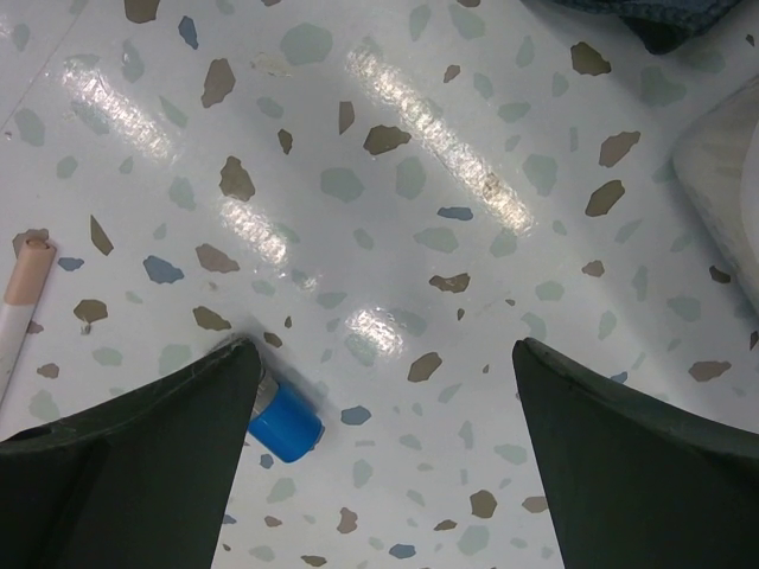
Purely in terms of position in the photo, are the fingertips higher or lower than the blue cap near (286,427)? Higher.
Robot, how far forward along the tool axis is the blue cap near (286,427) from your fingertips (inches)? 0.4 inches.
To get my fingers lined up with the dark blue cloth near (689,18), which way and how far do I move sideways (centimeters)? Right: 10.0 centimeters.
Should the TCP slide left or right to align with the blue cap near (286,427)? Left.
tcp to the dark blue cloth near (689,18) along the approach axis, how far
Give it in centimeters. 8.5 centimeters.
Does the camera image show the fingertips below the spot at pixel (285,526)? No.
